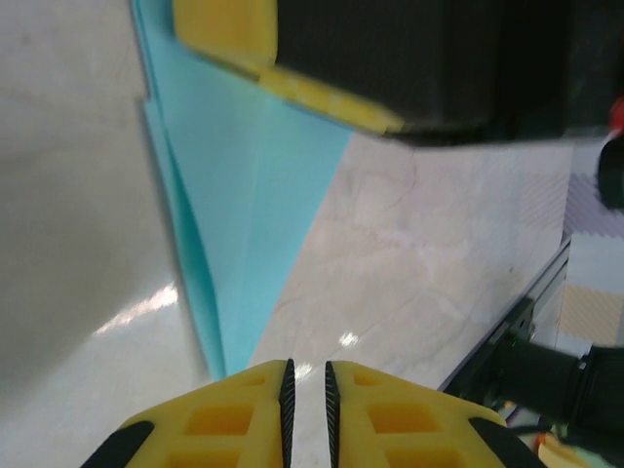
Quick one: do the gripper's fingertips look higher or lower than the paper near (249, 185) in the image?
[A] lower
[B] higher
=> A
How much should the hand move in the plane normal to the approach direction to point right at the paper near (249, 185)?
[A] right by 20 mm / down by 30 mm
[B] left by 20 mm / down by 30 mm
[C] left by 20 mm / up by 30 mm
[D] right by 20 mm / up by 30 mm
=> C
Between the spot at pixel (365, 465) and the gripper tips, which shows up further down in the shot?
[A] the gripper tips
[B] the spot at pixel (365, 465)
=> B
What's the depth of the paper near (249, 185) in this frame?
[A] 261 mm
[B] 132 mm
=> B
